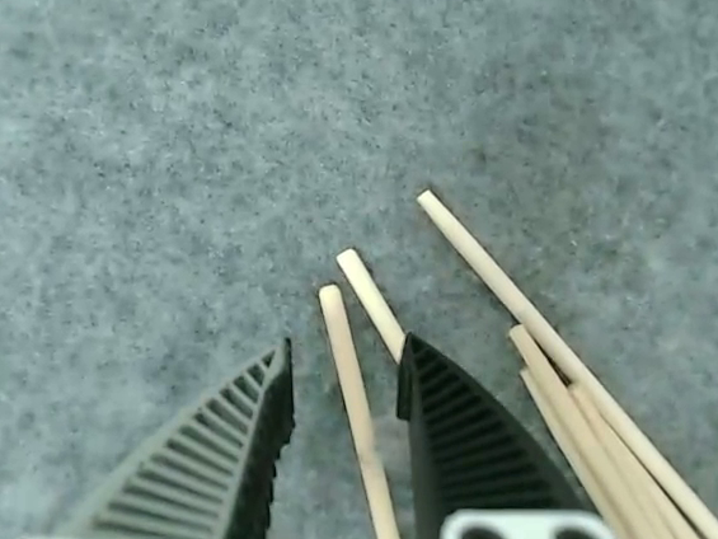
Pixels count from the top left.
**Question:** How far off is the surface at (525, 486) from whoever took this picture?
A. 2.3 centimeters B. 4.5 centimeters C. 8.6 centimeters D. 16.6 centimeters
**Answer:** C

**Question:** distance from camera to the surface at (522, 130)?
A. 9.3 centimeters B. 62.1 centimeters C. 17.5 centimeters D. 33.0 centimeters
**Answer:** C

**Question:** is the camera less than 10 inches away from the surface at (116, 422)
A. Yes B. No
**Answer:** A

